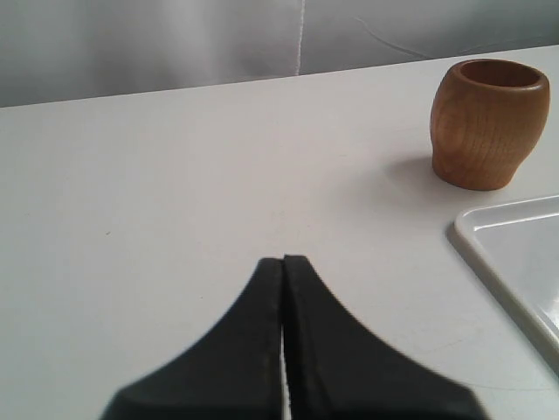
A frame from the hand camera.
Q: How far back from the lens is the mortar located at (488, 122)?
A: It's roughly 35.3 centimeters from the lens.
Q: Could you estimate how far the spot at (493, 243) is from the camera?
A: I'd estimate 34.9 centimeters.
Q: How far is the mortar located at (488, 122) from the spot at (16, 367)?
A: My estimate is 41.8 centimeters.
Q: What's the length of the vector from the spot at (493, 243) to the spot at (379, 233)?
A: Roughly 8.9 centimeters.
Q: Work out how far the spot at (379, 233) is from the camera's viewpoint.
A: It's about 37.4 centimeters away.
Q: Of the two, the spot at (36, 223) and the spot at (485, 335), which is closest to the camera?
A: The spot at (485, 335) is closer to the camera.
